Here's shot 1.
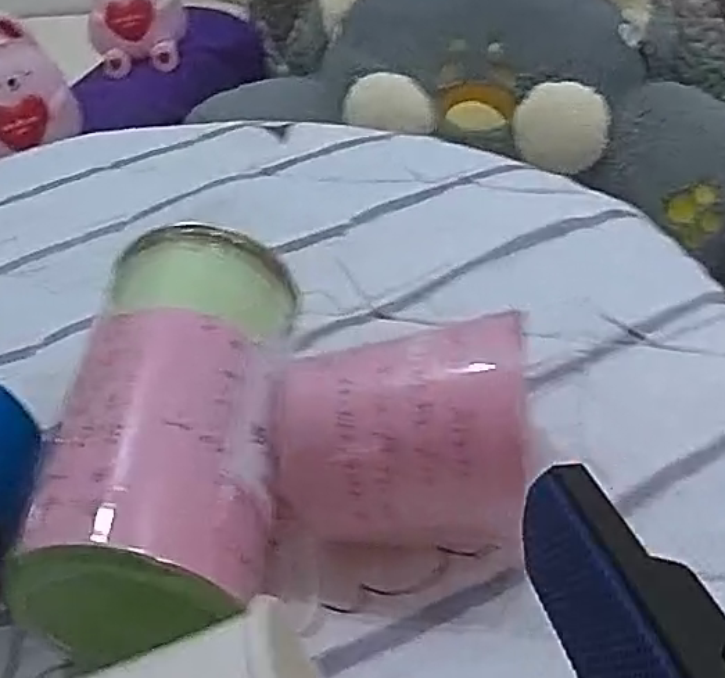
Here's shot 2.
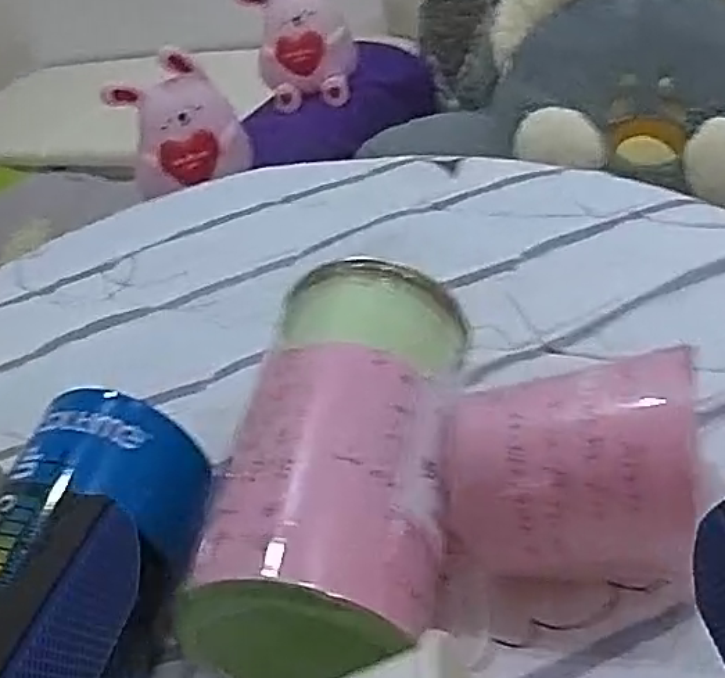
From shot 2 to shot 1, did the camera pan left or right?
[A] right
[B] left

[A]

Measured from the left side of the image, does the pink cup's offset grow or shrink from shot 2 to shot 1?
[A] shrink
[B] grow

[A]

